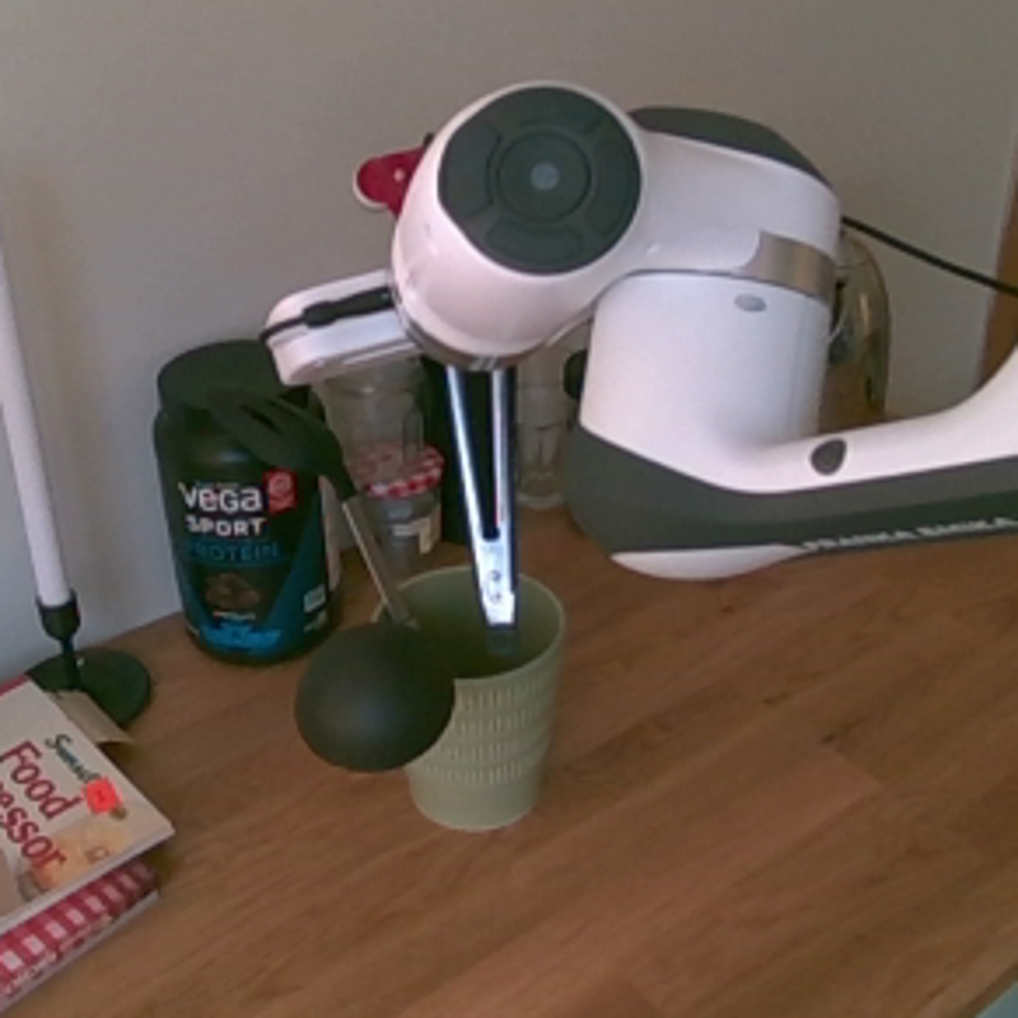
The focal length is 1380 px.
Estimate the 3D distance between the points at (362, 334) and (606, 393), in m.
0.15
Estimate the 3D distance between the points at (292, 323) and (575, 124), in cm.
19.6
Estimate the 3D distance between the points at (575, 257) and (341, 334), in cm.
19.3
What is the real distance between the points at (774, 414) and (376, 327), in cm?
21.1
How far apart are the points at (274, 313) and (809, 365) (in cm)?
26.3
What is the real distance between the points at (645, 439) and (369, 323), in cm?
17.8
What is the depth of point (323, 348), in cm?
65.2
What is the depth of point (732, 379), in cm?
52.6
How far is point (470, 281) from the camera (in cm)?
49.8
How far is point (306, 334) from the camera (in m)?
0.65
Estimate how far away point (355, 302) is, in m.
0.64
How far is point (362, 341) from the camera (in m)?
0.65
